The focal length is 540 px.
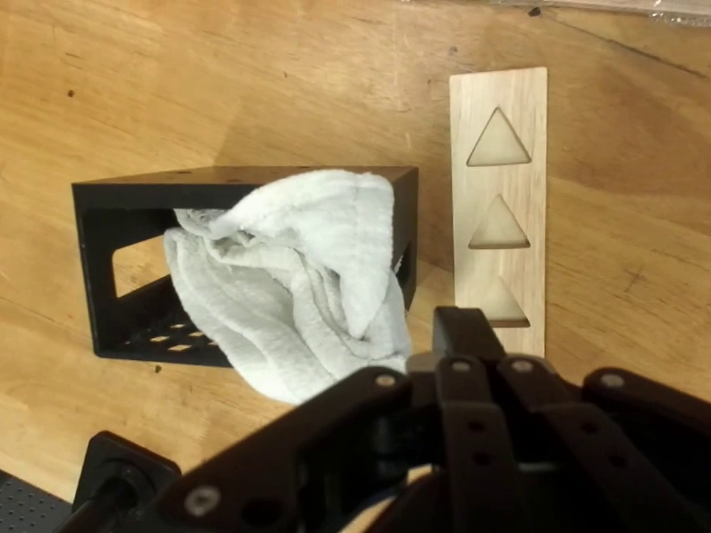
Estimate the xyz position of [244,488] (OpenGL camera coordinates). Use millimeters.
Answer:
(-18, -36, -88)

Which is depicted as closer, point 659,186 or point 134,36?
point 659,186

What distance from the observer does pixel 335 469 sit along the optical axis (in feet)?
0.341

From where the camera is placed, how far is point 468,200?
0.316 metres

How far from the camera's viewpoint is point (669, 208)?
1.011 ft

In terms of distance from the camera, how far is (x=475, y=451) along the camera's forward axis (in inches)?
3.55

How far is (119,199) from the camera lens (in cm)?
23.0

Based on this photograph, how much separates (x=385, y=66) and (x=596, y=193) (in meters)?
0.144

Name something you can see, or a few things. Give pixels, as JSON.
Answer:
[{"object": "towel", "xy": [301, 296]}]

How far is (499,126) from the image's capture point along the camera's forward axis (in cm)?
30.8

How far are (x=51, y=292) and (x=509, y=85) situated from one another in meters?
0.347

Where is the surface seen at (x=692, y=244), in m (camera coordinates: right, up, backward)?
(0.193, 0.013, -0.310)

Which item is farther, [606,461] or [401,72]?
[401,72]

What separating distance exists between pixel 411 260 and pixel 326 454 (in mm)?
226

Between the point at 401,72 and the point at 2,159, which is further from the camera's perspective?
the point at 2,159

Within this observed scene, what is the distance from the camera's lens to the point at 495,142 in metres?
0.310

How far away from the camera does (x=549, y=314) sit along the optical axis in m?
0.335

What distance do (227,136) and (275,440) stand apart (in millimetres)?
283
